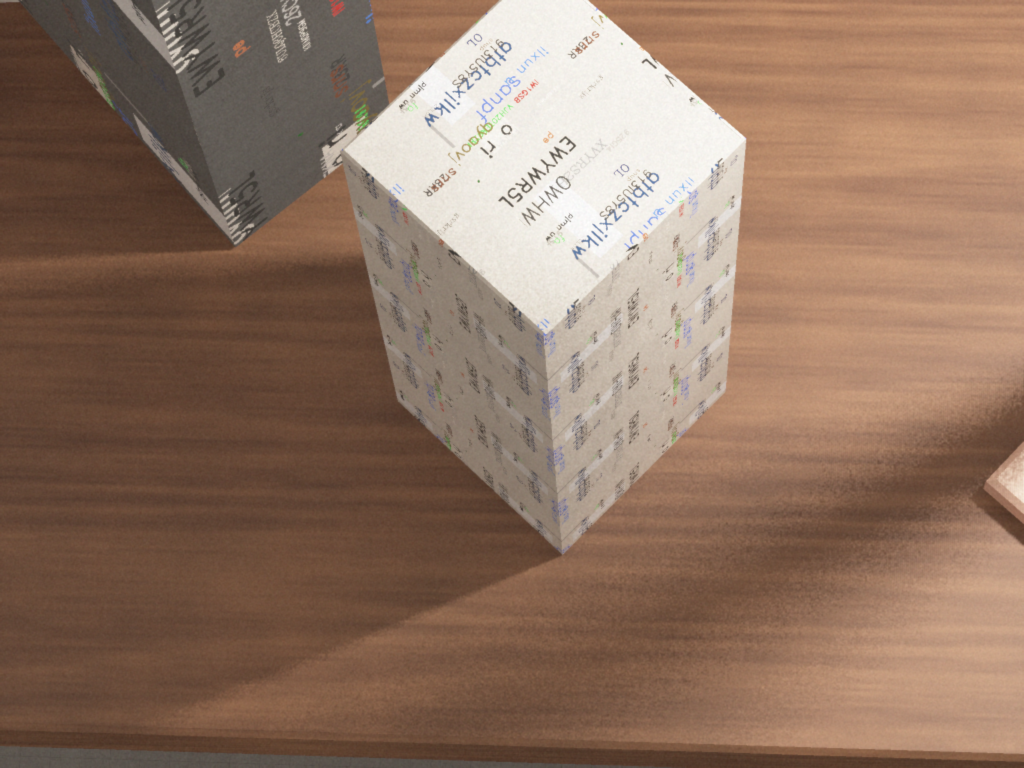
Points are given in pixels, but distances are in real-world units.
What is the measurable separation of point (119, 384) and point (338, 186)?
3.70 inches

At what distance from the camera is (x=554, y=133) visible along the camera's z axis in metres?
0.81

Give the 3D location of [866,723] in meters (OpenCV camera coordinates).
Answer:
(0.106, 0.102, 0.963)

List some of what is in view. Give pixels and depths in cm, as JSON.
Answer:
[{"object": "box", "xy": [551, 255], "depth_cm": 79.4}]

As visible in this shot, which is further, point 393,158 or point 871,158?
point 871,158

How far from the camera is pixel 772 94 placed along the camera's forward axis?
3.372 feet

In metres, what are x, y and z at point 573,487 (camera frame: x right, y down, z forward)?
(0.018, 0.030, 0.929)

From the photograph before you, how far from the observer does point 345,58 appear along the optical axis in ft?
3.15

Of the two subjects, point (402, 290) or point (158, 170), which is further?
point (158, 170)

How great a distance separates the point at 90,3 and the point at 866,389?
26.5cm

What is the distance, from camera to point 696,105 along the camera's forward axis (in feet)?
2.64

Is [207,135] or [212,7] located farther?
[207,135]

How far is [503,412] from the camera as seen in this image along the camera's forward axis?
0.89m

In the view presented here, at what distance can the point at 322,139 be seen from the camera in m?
1.00

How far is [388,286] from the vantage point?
0.88 meters

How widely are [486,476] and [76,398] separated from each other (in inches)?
5.21

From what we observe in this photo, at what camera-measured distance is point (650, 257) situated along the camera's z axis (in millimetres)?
813

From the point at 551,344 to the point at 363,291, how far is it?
0.726ft
